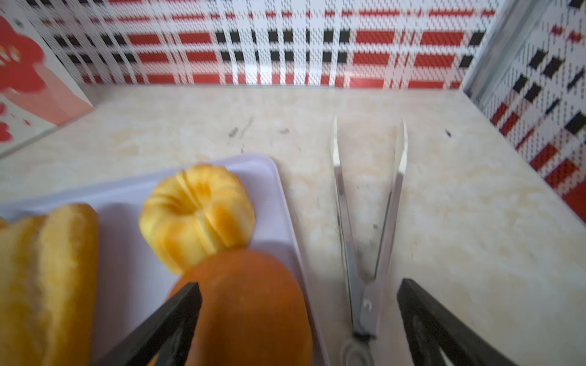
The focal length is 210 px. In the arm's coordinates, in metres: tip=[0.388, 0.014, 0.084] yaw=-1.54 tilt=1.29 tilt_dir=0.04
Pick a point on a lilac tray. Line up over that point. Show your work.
Lilac tray: pixel (135, 281)
Going straight down, the gripper lands at: (295, 316)
Offset right in the image ~ -0.132 m
Offset up in the image ~ 0.034 m
Image right, in the arm's axes = (cos(yaw), sin(yaw)) = (cos(-1.54), sin(-1.54)) = (0.031, -1.000)
Image up, in the arm's axes = (-sin(yaw), cos(yaw)) = (1.000, 0.031)
Move = offset right * image right + offset up * image up = -0.132 * (0.031, -1.000) + 0.034 * (1.000, 0.031) = (0.030, 0.133) m
Target = tip + move = (0.388, 0.014) + (0.030, 0.133) = (0.418, 0.147) m
Length of the move = sqrt(0.030**2 + 0.133**2) = 0.136 m
Lined up before the move (within 0.02 m)? 0.136 >= 0.02, so no
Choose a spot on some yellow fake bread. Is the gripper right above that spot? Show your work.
Yellow fake bread: pixel (56, 247)
Going straight down, the gripper lands at: (295, 316)
Offset right in the image ~ -0.160 m
Offset up in the image ~ 0.037 m
Image right, in the arm's axes = (cos(yaw), sin(yaw)) = (cos(-1.54), sin(-1.54)) = (0.031, -1.000)
Image up, in the arm's axes = (-sin(yaw), cos(yaw)) = (1.000, 0.031)
Move = offset right * image right + offset up * image up = -0.160 * (0.031, -1.000) + 0.037 * (1.000, 0.031) = (0.032, 0.161) m
Target = tip + move = (0.388, 0.014) + (0.032, 0.161) = (0.420, 0.175) m
Length of the move = sqrt(0.032**2 + 0.161**2) = 0.164 m
Lined up (within 0.02 m)? 0.164 >= 0.02, so no
